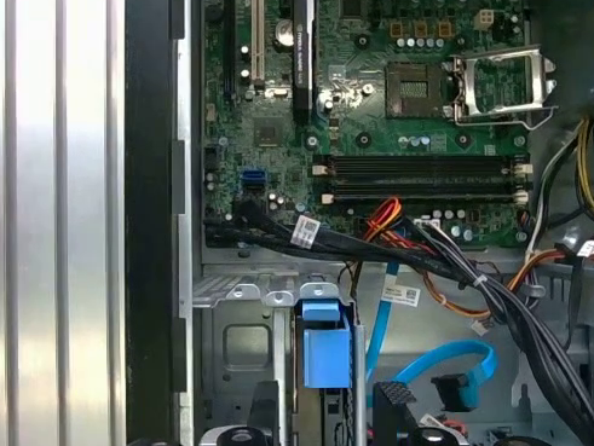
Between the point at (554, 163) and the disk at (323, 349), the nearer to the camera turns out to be the disk at (323, 349).
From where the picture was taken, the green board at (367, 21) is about 0.361 meters away.
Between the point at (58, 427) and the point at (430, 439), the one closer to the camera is the point at (430, 439).
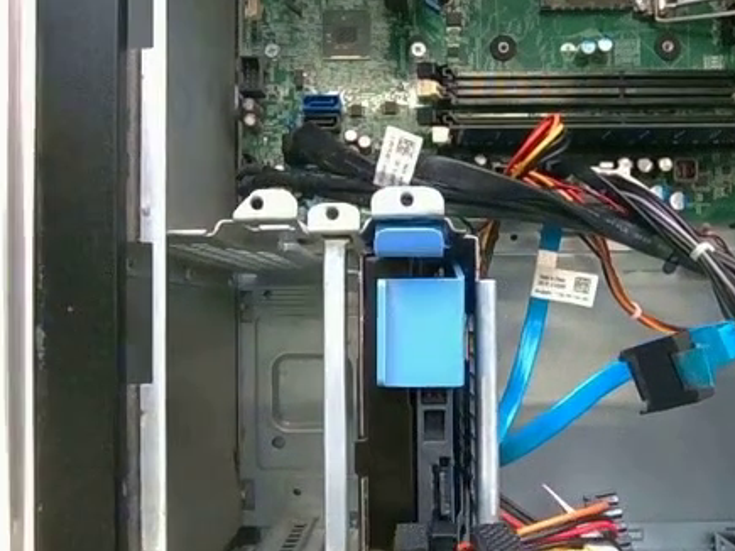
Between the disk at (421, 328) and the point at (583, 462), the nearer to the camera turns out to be the disk at (421, 328).
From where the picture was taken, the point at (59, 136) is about 0.151 meters away.
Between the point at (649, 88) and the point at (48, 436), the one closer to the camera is the point at (48, 436).
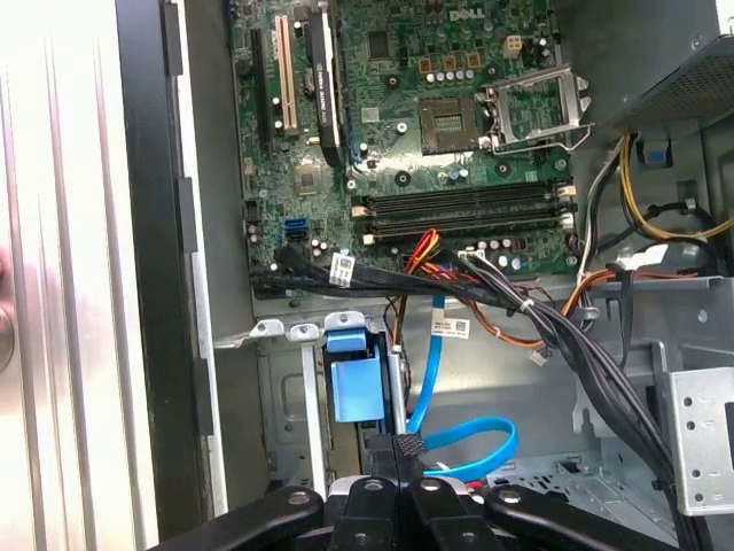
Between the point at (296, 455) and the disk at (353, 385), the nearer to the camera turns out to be the disk at (353, 385).
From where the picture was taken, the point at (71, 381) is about 0.361 meters away.
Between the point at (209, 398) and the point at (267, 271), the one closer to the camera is the point at (209, 398).
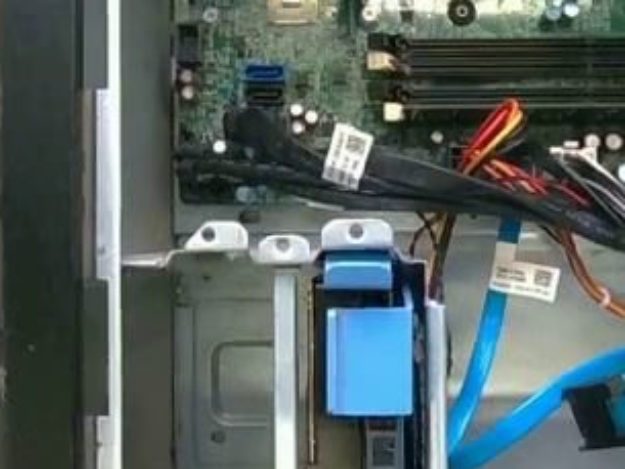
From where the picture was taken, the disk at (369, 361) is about 0.199 meters away.
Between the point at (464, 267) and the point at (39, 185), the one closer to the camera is the point at (39, 185).
